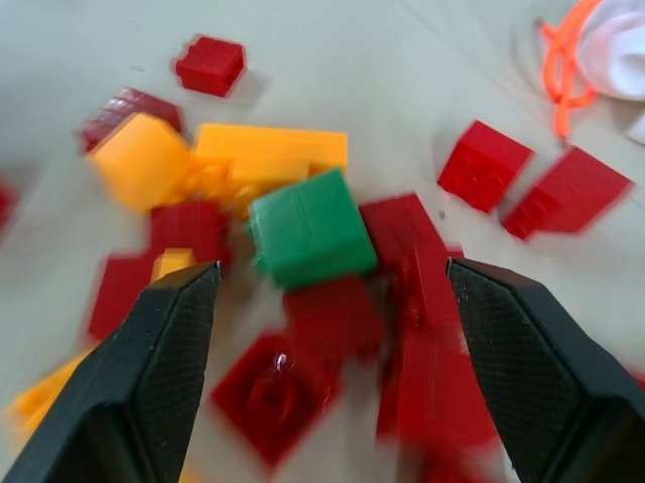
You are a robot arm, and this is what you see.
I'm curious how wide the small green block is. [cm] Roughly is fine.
4
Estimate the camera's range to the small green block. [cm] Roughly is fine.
14
